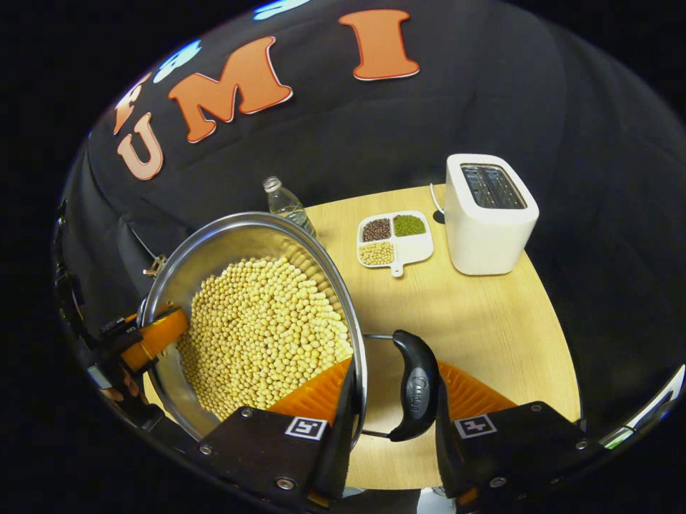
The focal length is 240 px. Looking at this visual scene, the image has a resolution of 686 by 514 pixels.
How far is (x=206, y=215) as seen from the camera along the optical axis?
761mm

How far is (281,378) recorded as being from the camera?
178mm

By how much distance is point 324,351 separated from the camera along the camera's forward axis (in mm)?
180

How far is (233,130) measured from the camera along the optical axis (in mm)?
502

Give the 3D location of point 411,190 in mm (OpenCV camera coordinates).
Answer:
(179, -209, 593)

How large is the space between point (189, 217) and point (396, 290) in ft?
2.687

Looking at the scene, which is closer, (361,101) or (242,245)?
(242,245)

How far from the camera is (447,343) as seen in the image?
11.62 inches

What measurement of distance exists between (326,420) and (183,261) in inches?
9.47

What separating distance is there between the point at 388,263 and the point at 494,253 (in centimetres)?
19.0

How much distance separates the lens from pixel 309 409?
0.086 m

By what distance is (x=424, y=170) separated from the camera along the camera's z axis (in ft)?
2.058

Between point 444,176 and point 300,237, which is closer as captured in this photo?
point 300,237

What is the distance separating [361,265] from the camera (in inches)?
17.92

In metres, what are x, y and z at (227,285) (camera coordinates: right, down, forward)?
(-0.133, 0.032, 0.244)

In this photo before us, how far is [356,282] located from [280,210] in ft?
0.657

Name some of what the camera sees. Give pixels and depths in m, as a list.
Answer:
- pot (229, 235): 0.221 m

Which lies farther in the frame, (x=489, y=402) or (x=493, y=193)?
(x=493, y=193)
